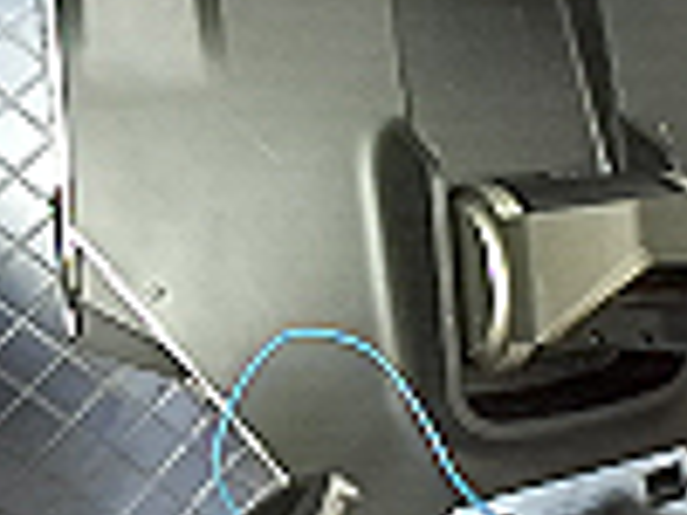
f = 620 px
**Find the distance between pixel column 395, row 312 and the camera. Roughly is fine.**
0.42 m

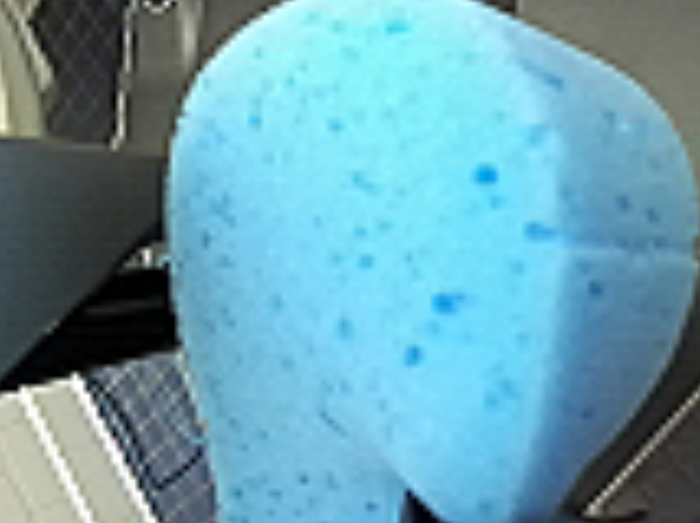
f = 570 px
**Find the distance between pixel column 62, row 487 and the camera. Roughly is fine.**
1.03 m

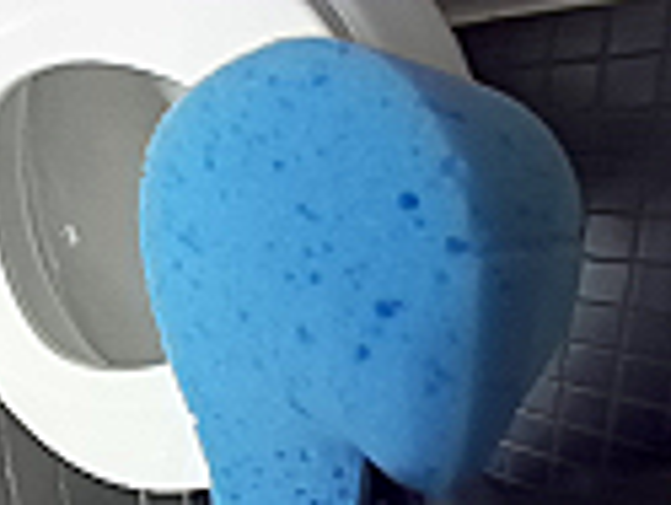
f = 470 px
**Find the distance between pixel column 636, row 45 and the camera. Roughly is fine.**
0.47 m

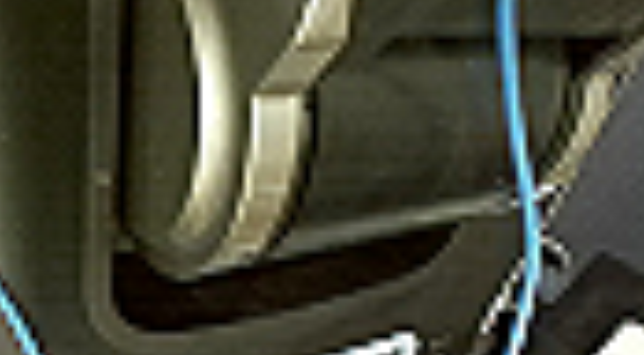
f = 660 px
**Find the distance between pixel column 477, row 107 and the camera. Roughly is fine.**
0.23 m

